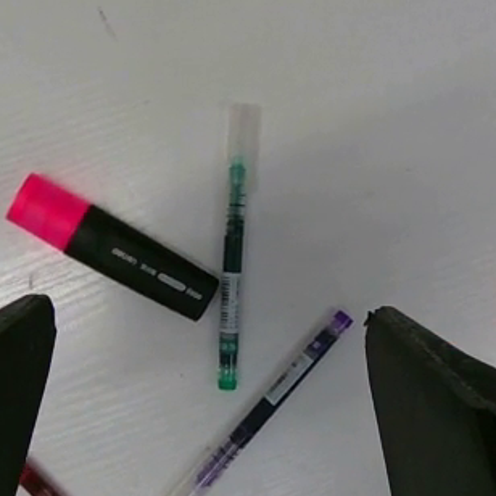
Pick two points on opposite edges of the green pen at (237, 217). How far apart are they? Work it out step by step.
True size ≈ 14.3 cm
Edge pixels: (227, 390), (244, 104)
Size in pixels = √((244 − 227)² + (390 − 104)²) = 287 px
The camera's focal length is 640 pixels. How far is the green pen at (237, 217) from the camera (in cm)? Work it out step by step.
Depth = focal length × true size / size in pixels = 640 × 14.3 / 287 = 31.9 cm
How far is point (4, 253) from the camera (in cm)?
30.9
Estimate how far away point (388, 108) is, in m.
0.325
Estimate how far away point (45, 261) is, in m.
0.311
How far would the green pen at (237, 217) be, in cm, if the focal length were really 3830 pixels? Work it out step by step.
Depth = focal length × true size / size in pixels = 3830 × 14.3 / 287 = 190.8 cm
